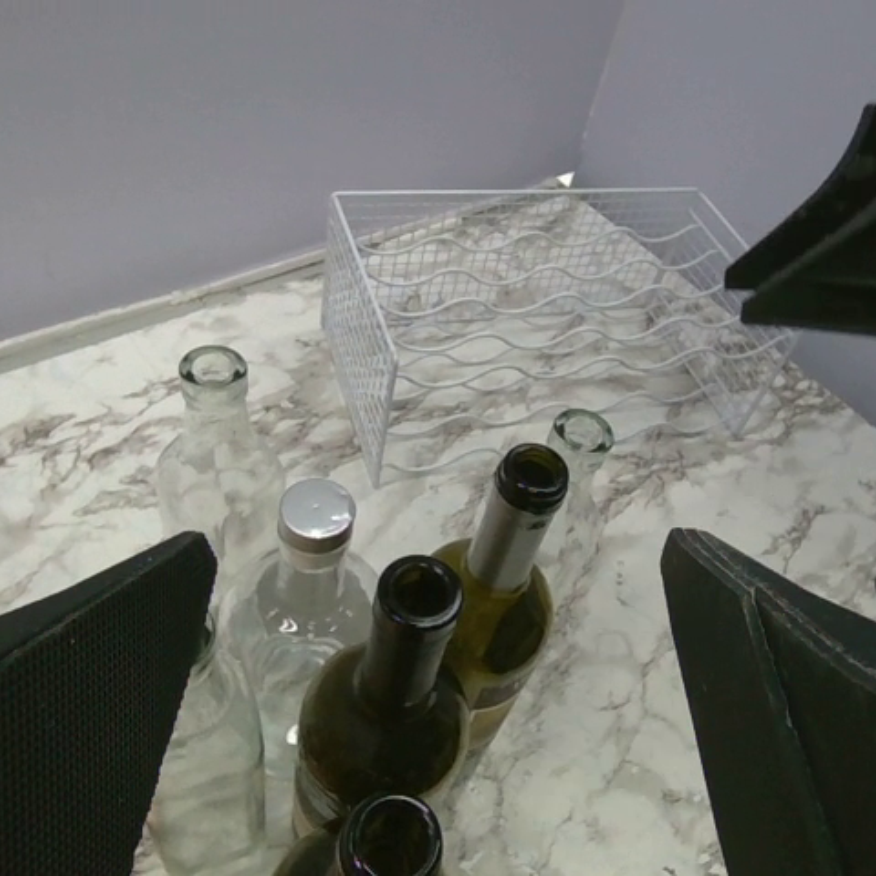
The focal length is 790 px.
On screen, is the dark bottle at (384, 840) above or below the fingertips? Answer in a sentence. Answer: In the camera image, the dark bottle at (384, 840) is below the fingertips.
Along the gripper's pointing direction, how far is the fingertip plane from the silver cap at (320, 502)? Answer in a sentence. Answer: Along the gripper's pointing direction, the silver cap at (320, 502) lies ahead of the fingertips by 12.4cm.
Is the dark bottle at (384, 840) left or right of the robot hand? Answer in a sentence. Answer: The dark bottle at (384, 840) is positioned to the gripper's left.
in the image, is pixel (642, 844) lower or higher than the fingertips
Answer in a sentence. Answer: In the image, pixel (642, 844) appears lower than the fingertips.
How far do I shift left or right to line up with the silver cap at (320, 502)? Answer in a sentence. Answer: Lining my fingers up with the silver cap at (320, 502) takes a sideways move of 5.9cm left.
